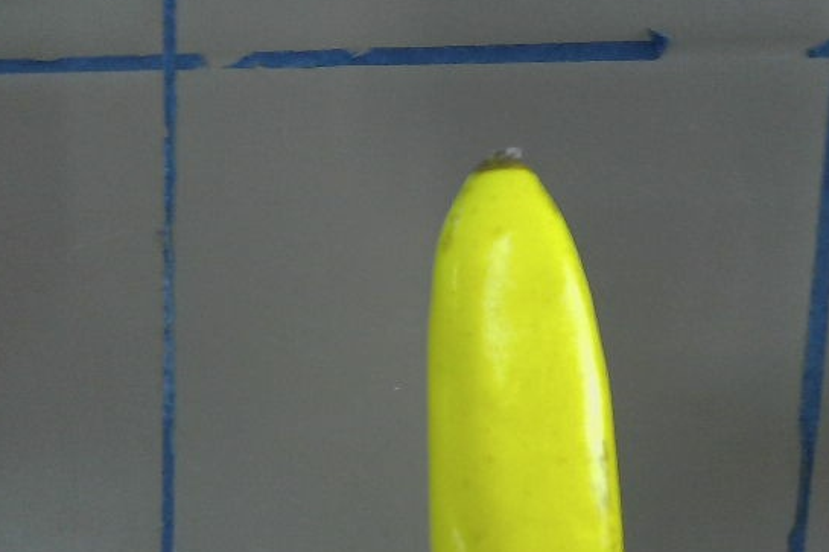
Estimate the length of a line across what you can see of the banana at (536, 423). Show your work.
Physical size ≈ 3.6 cm
Edge pixels: (429, 425), (614, 423)
Size in pixels = √((614 − 429)² + (425 − 423)²) = 185 px
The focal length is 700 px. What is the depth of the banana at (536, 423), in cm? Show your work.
Distance = focal length × physical size / size in pixels = 700 × 3.6 / 185 = 13.6 cm
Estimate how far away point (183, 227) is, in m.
0.462
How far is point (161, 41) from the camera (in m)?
0.454
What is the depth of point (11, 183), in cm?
49.6
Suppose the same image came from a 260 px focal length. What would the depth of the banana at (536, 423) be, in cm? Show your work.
Distance = focal length × physical size / size in pixels = 260 × 3.6 / 185 = 5.1 cm
